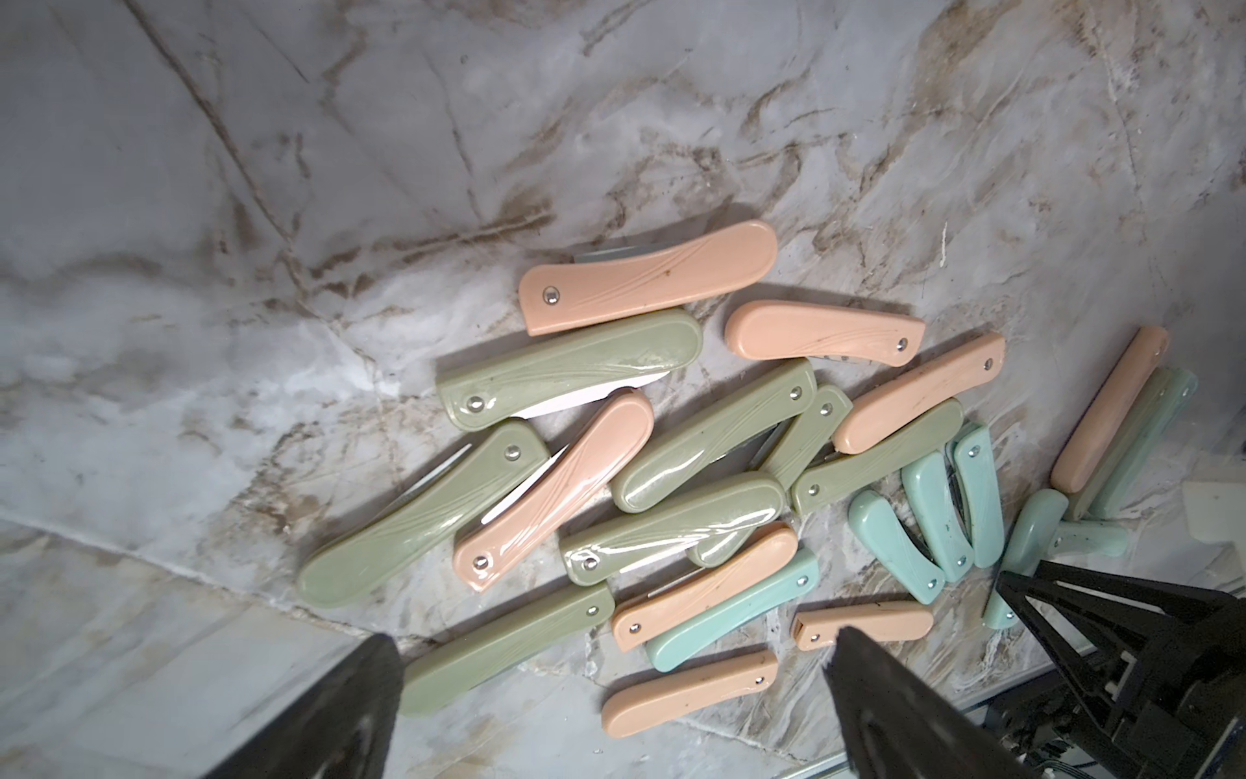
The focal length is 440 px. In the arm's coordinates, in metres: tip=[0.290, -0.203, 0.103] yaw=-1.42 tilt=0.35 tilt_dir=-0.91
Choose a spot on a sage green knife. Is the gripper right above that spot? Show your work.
Sage green knife: pixel (564, 371)
Going straight down, the gripper lands at: (552, 483)
Gap right in the picture ≈ 0.007 m
Gap up in the picture ≈ 0.040 m
Picture right, in the arm's axes = (cos(yaw), sin(yaw)) = (cos(-1.42), sin(-1.42)) = (0.150, -0.989)
Picture up, in the arm's axes = (-sin(yaw), cos(yaw)) = (0.989, 0.150)
Move = gap right * picture right + gap up * picture up = 0.007 * (0.150, -0.989) + 0.040 * (0.989, 0.150) = (0.041, -0.001) m
Target = tip + move = (0.290, -0.203) + (0.041, -0.001) = (0.331, -0.204) m
Distance to move = sqrt(0.041^2 + (-0.001)^2) = 0.041 m
Lined up (within 0.02 m)? 0.041 >= 0.02, so no
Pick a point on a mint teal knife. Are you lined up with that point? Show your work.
Mint teal knife: pixel (785, 585)
Going straight down, the gripper lands at: (552, 483)
Gap right in the picture ≈ 0.115 m
Gap up in the picture ≈ -0.072 m
Picture right, in the arm's axes = (cos(yaw), sin(yaw)) = (cos(-1.42), sin(-1.42)) = (0.150, -0.989)
Picture up, in the arm's axes = (-sin(yaw), cos(yaw)) = (0.989, 0.150)
Move = gap right * picture right + gap up * picture up = 0.115 * (0.150, -0.989) + (-0.072) * (0.989, 0.150) = (-0.054, -0.125) m
Target = tip + move = (0.290, -0.203) + (-0.054, -0.125) = (0.236, -0.328) m
Distance to move = sqrt((-0.054)^2 + (-0.125)^2) = 0.136 m
Lined up (within 0.02 m)? 0.136 >= 0.02, so no
